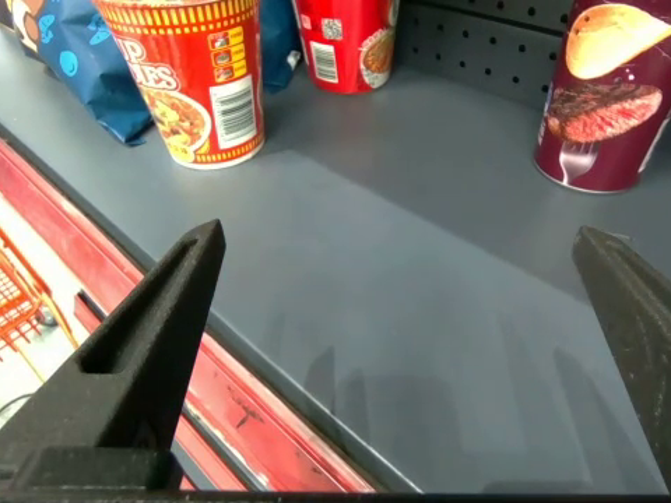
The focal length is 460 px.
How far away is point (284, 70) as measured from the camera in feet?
1.232

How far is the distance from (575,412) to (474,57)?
0.270m

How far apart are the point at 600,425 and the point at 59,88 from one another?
1.409 feet

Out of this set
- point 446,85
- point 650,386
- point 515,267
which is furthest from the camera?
point 446,85

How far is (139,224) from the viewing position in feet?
0.877

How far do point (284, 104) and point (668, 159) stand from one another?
274 mm

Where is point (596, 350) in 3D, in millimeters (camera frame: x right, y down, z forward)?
(120, 45, 200)

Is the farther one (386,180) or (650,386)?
(386,180)

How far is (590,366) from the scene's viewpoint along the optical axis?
19.5 cm

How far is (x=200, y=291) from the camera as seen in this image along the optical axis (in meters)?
0.110

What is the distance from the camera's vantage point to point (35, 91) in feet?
1.227

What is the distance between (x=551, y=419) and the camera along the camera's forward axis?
18.0cm

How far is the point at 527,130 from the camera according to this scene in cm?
31.2

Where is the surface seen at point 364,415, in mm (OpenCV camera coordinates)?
(12, 66, 184)

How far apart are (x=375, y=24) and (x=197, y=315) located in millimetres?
281

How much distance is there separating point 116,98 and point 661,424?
335mm

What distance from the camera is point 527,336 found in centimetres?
20.6

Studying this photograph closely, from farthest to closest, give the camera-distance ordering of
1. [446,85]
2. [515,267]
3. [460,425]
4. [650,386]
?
[446,85], [515,267], [460,425], [650,386]

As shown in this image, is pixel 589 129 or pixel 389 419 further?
pixel 589 129

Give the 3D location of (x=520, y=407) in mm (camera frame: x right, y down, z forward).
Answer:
(78, 65, 184)

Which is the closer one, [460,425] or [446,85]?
[460,425]

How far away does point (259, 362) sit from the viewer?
0.203 m

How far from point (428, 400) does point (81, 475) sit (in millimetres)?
148
